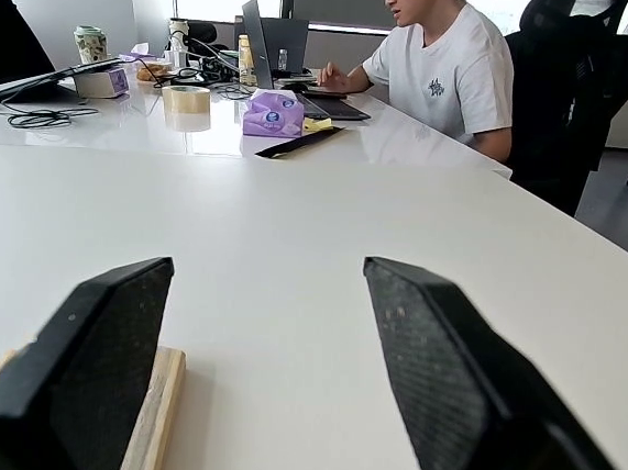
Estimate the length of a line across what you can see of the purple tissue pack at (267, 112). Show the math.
Physical size ≈ 10.5 cm
Edges: (247, 111), (304, 115)
Size in the image = √((304 - 247)² + (115 - 111)²) = 57 px
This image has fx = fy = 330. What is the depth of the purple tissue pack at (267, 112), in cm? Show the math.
Depth = focal length × physical size / size in the image = 330 × 10.5 / 57 = 60.8 cm
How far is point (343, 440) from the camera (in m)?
0.160
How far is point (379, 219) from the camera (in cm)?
35.2
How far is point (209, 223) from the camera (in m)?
0.327
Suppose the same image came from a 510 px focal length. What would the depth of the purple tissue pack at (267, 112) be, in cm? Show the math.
Depth = focal length × physical size / size in the image = 510 × 10.5 / 57 = 93.9 cm
